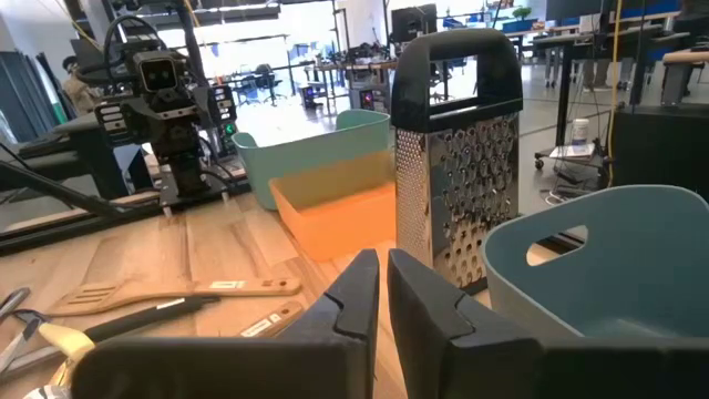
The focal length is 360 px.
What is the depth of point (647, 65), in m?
2.397
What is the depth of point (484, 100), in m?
0.327
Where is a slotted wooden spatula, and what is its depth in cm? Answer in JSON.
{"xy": [100, 297], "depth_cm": 43.2}
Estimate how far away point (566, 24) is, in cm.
269.5
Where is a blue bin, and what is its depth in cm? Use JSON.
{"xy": [622, 288], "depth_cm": 28.6}
